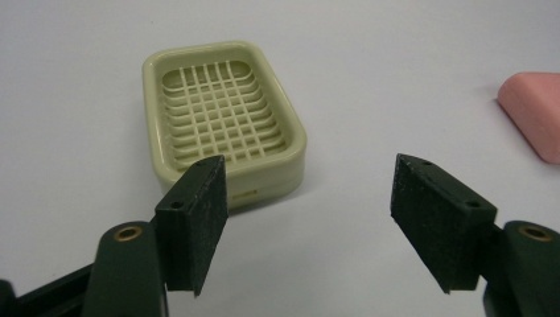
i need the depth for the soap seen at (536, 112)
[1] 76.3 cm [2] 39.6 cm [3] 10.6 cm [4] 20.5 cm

4

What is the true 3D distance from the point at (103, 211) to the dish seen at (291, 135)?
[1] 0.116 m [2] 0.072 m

1

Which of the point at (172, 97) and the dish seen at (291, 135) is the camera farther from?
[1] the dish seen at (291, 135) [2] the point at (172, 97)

2

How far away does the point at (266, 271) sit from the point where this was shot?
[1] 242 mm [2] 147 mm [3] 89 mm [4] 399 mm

2

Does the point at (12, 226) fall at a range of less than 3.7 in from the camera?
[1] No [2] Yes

1

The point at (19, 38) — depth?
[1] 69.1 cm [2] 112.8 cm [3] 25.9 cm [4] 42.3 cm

3

